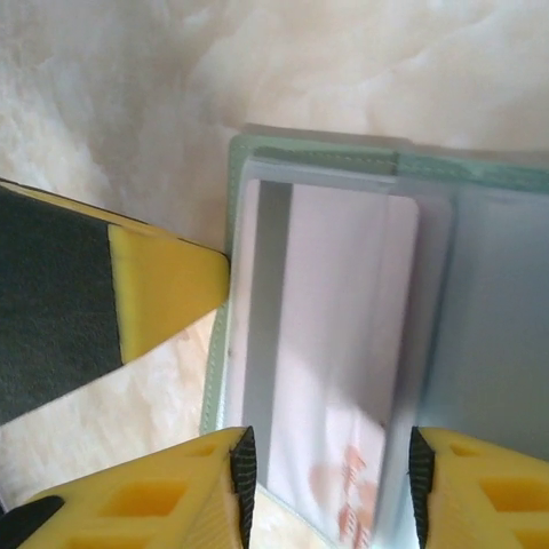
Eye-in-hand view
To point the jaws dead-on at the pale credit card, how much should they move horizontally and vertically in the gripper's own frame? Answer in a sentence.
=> Correction is 1 millimeter to the right and 13 millimeters up.
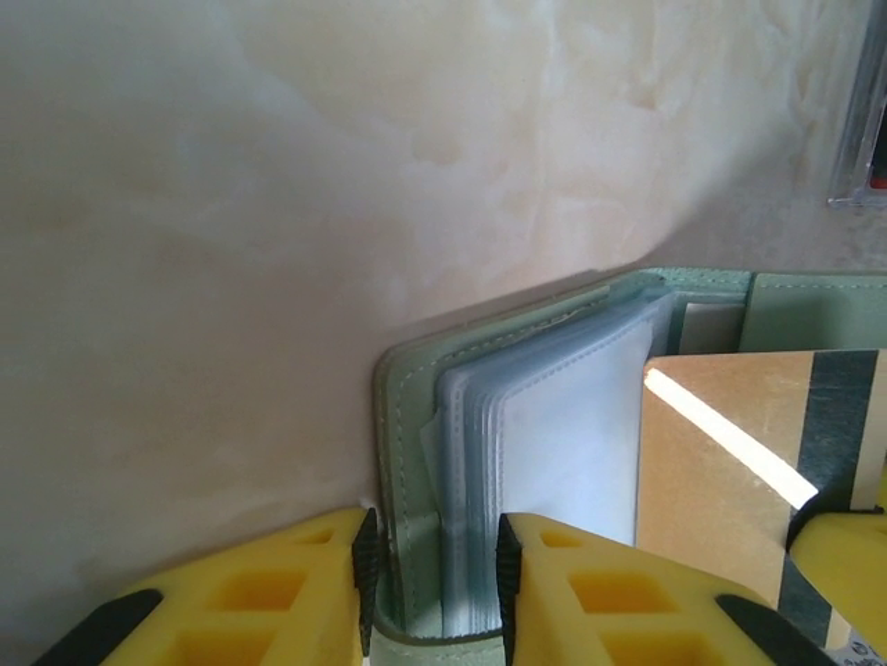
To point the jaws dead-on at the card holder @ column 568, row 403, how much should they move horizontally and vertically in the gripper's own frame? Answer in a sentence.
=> Correction is 25 millimeters to the right and 15 millimeters up.
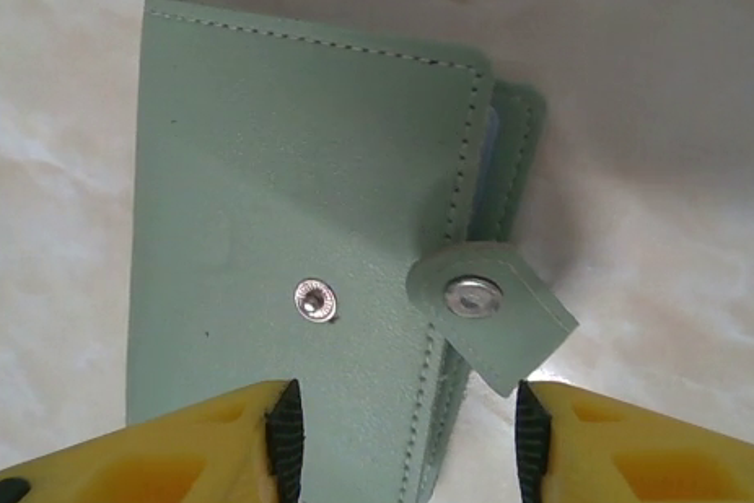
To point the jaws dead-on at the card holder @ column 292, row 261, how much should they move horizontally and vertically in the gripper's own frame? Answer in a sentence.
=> Correction is 23 millimeters to the left and 2 millimeters up.
